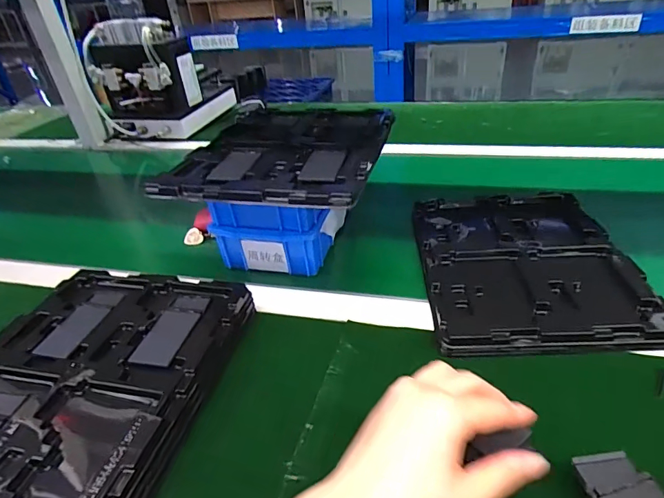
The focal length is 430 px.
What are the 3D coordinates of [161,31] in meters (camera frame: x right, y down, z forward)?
(-0.346, -0.444, 0.890)

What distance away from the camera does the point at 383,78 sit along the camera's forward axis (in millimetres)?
2308

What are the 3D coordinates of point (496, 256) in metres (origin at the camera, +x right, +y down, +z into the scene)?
(0.189, 0.008, 0.483)

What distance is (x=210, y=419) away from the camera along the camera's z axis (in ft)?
1.18

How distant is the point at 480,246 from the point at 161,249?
993mm

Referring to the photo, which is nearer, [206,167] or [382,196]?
[206,167]

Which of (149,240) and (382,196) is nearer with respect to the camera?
(382,196)

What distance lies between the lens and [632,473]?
0.27m

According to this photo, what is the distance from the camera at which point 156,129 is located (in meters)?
0.95

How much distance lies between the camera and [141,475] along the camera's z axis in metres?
0.30

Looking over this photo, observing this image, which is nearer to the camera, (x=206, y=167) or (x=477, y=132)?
(x=206, y=167)

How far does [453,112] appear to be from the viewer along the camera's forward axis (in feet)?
3.28

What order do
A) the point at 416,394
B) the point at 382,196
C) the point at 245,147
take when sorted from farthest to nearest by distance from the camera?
1. the point at 382,196
2. the point at 245,147
3. the point at 416,394

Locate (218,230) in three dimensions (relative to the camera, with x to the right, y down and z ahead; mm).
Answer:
(-133, -22, 509)

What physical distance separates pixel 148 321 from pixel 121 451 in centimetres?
13.1

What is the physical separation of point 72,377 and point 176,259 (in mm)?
945

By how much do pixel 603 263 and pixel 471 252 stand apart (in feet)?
0.45

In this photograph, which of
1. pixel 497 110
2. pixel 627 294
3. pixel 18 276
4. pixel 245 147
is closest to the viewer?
pixel 627 294

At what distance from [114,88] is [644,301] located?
1.01 metres

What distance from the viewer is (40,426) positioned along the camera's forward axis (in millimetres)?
331

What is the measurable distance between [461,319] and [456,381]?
0.14m

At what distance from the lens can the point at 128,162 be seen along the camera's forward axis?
1.02 m

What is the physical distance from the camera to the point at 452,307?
1.375 ft
